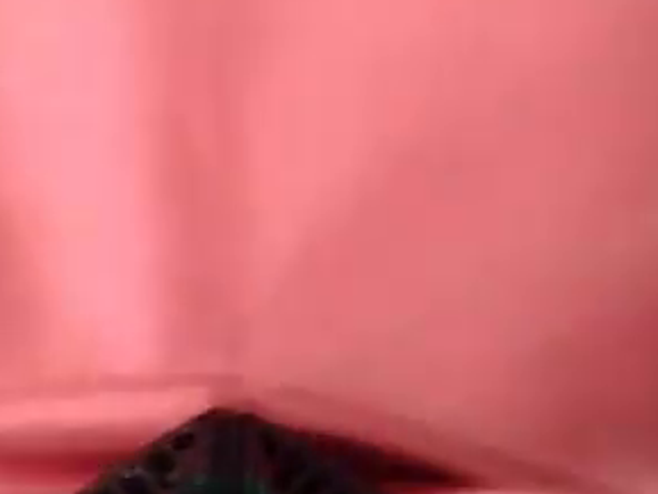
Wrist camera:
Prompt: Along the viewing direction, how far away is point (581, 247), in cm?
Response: approximately 10 cm

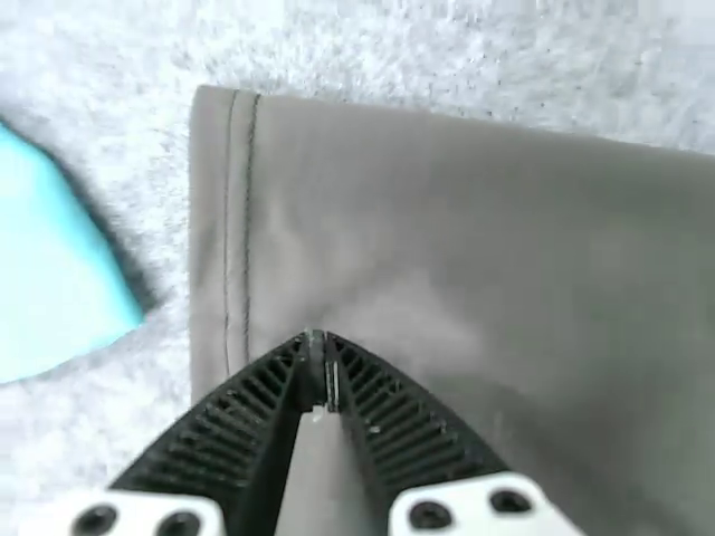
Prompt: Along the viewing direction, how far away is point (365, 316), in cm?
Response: approximately 15 cm

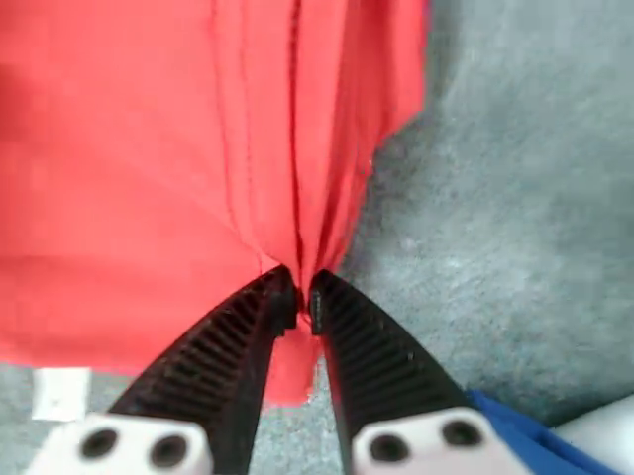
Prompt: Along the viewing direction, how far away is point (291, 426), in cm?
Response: approximately 17 cm

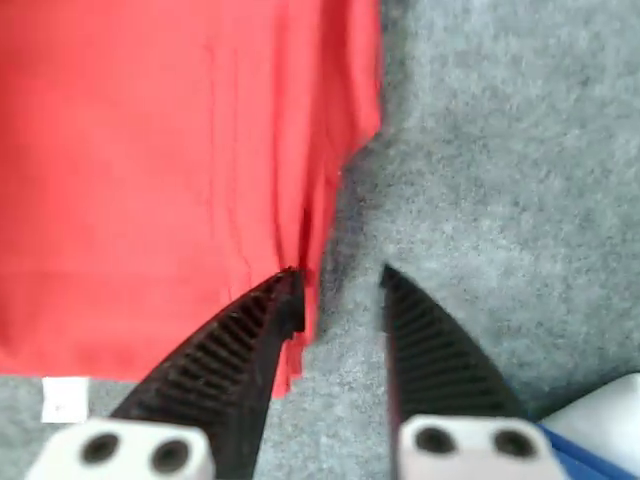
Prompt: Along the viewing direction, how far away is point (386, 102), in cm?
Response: approximately 14 cm

